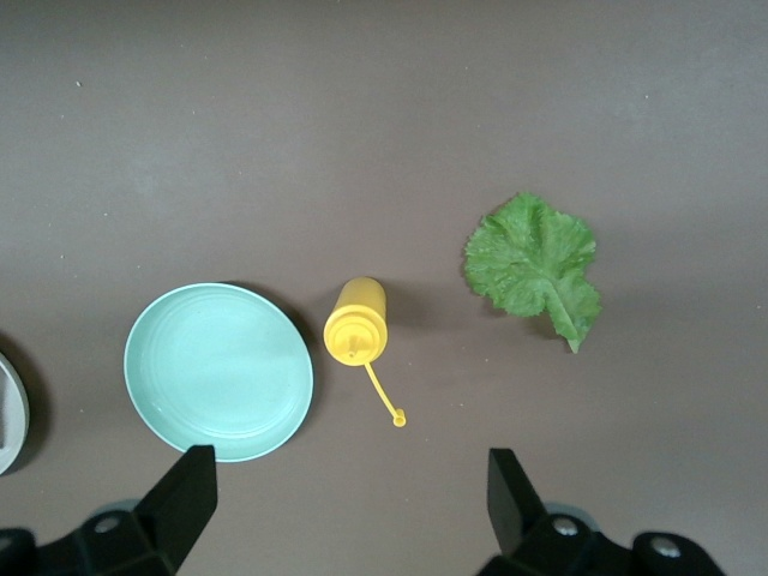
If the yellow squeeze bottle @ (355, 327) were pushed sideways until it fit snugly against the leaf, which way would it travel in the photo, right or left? right
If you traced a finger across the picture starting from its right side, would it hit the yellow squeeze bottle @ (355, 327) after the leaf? yes
